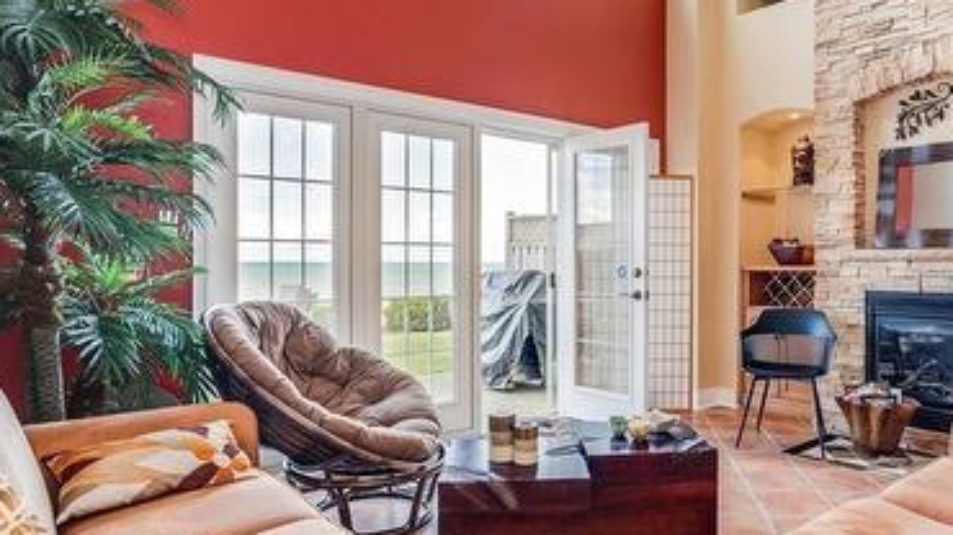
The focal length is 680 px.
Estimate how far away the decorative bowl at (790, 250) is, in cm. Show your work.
Edges: (767, 248), (813, 249)
Real size ≈ 35.3 cm
Apparent size = √((813 - 767)² + (249 - 248)²) = 46 px
Depth = focal length × real size / apparent size = 680 × 35.3 / 46 = 521.8 cm
